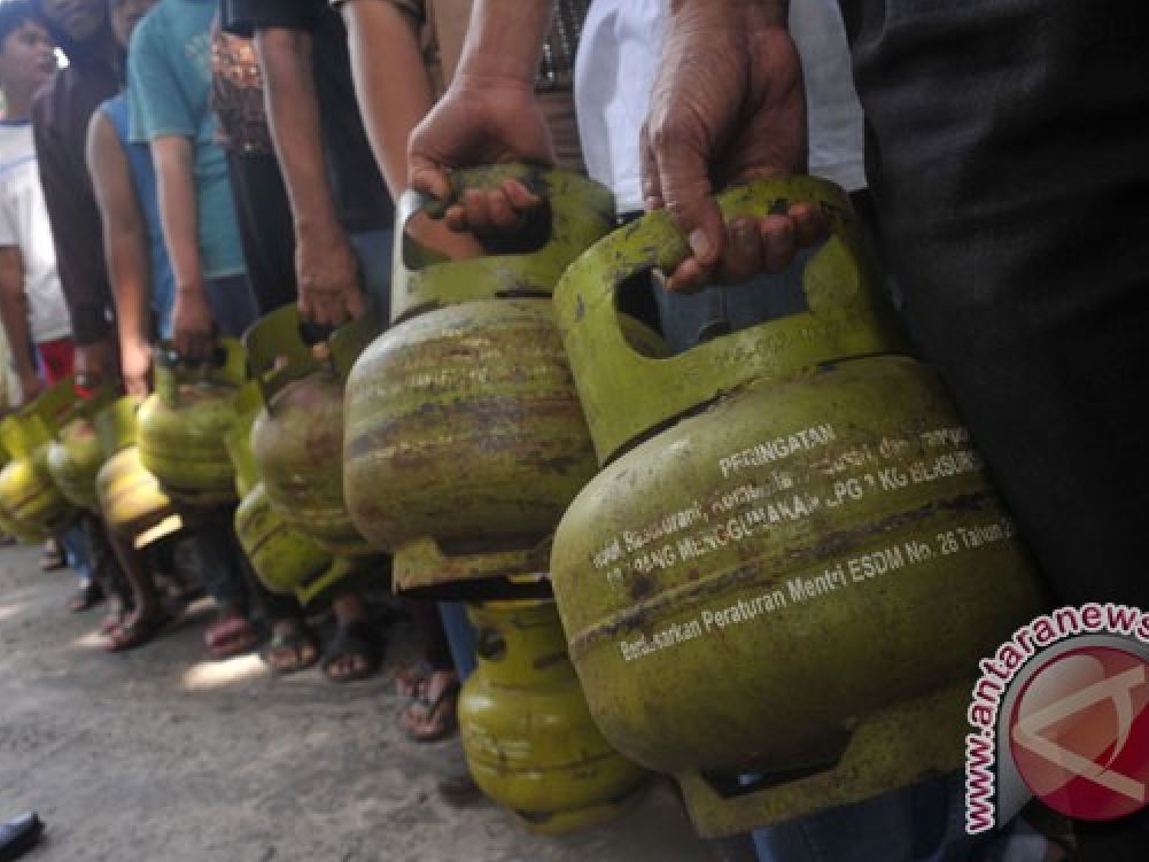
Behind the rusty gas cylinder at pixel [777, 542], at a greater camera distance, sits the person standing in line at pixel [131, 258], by 183cm.
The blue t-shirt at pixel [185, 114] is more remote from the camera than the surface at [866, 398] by 145cm.
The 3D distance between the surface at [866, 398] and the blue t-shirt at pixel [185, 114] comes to 175cm.
